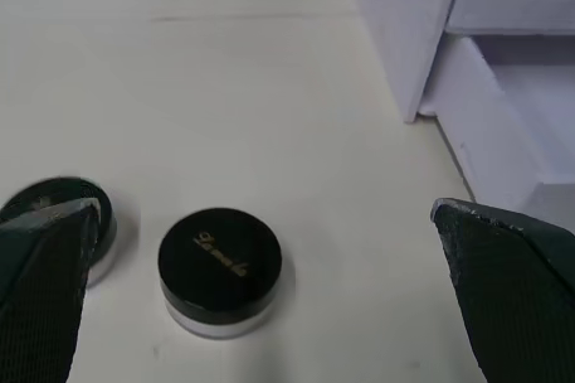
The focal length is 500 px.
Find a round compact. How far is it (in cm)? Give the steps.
Location: (219, 260)
Endpoints: (220, 208), (220, 338)
Size in pixels = 338 - 208 = 130 px
Actual size: about 5.6 cm
Distance from the camera = focal length * actual size / size in pixels = 500 * 5.6 / 130 = 21.5 cm
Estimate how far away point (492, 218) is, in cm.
8.3
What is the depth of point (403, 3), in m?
0.29
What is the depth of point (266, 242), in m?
0.21
